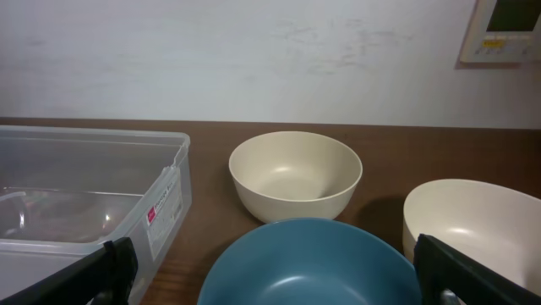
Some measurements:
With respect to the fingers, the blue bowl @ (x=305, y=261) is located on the right.
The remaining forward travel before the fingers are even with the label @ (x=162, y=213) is 159mm.
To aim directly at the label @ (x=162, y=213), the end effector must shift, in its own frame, down.
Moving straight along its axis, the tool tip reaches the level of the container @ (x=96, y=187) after 270mm.
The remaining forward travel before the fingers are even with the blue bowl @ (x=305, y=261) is 124mm.
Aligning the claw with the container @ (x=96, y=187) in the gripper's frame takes 255mm left and 144mm down.
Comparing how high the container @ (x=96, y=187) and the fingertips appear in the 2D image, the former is higher.
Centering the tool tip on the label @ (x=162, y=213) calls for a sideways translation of 110mm left.
